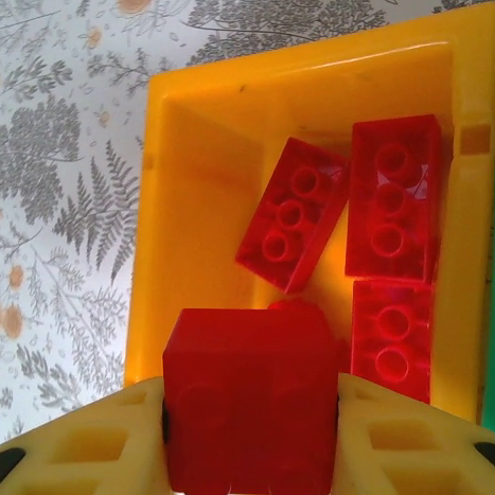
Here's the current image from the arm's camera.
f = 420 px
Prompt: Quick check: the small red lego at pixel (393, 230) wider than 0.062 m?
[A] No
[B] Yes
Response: [A] No

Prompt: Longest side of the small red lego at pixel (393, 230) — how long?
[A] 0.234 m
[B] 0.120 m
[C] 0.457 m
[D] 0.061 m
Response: [D] 0.061 m

